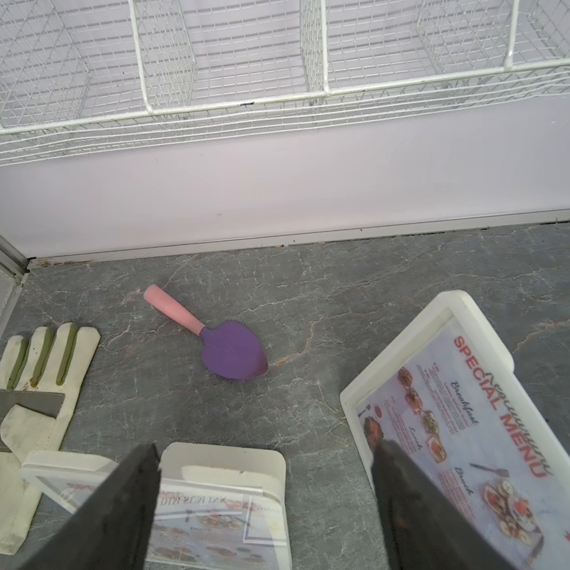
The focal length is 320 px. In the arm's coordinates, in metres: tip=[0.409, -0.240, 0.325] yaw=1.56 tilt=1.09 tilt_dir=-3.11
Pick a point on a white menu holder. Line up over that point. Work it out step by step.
White menu holder: at (221, 507)
Where the gripper would land: (275, 490)
Gap right in the picture ≈ -0.033 m
Gap up in the picture ≈ -0.007 m
Picture right, in the arm's axes = (cos(yaw), sin(yaw)) = (cos(1.56), sin(1.56)) = (0.011, 1.000)
Picture up, in the arm's axes = (-sin(yaw), cos(yaw)) = (-1.000, 0.011)
Move = gap right × picture right + gap up × picture up = -0.033 × (0.011, 1.000) + (-0.007) × (-1.000, 0.011) = (0.007, -0.033) m
New position = tip + move = (0.409, -0.240) + (0.007, -0.033) = (0.416, -0.273) m
Distance to move = √(0.007² + (-0.033)²) = 0.034 m
Lined up before the move (within 0.02 m)? 0.034 ≥ 0.02, so no
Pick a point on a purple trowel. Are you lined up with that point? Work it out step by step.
Purple trowel: at (233, 357)
Where the gripper would land: (275, 490)
Gap right in the picture ≈ -0.062 m
Gap up in the picture ≈ 0.158 m
Picture right, in the arm's axes = (cos(yaw), sin(yaw)) = (cos(1.56), sin(1.56)) = (0.011, 1.000)
Picture up, in the arm's axes = (-sin(yaw), cos(yaw)) = (-1.000, 0.011)
Move = gap right × picture right + gap up × picture up = -0.062 × (0.011, 1.000) + 0.158 × (-1.000, 0.011) = (-0.159, -0.060) m
New position = tip + move = (0.409, -0.240) + (-0.159, -0.060) = (0.250, -0.300) m
Distance to move = √((-0.159)² + (-0.060)²) = 0.170 m
Lined up (within 0.02 m)? 0.170 ≥ 0.02, so no
